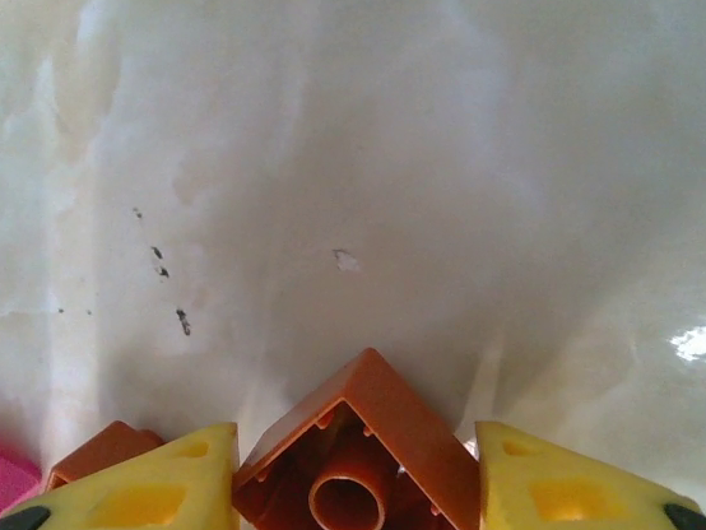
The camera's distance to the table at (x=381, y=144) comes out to 90 mm.
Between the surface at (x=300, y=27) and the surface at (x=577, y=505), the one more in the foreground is the surface at (x=577, y=505).
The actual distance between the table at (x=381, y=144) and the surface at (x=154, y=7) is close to 52 mm.
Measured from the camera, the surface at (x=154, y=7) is 95 mm away.
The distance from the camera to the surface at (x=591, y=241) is 85 mm.
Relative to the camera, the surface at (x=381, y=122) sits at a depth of 89 mm.
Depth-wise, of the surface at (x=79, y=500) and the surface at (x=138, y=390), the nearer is the surface at (x=79, y=500).
